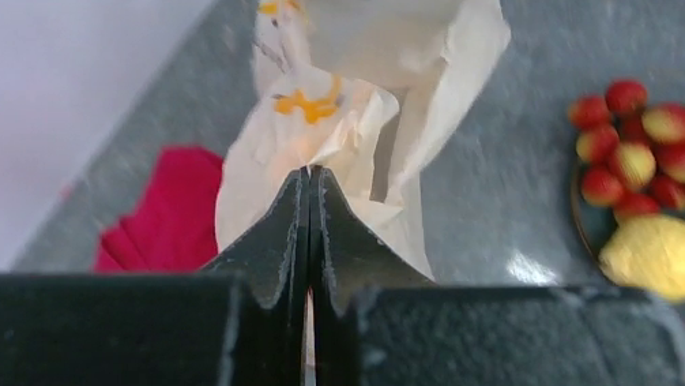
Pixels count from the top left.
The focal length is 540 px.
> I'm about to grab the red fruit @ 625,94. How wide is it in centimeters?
approximately 4.3 centimeters
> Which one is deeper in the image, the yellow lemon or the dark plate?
the dark plate
